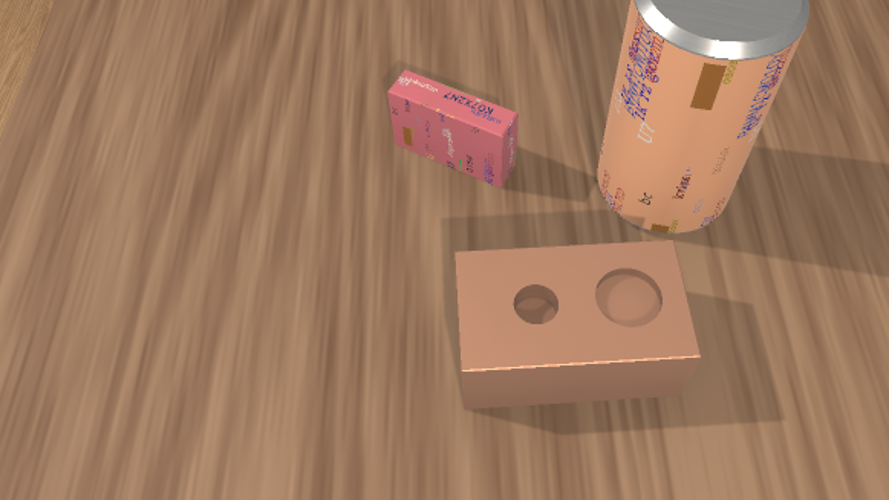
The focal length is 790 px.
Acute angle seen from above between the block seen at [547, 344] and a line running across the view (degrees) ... 2
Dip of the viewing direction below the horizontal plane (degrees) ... 58
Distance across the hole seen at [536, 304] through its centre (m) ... 0.018
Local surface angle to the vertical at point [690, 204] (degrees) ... 0
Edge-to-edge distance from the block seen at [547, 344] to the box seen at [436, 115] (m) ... 0.060
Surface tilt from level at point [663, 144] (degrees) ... 90
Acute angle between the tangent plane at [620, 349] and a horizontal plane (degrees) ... 0
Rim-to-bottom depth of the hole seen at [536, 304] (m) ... 0.012
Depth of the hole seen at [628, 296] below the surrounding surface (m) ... 0.005
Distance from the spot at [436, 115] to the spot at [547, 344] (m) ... 0.129
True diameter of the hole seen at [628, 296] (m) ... 0.027
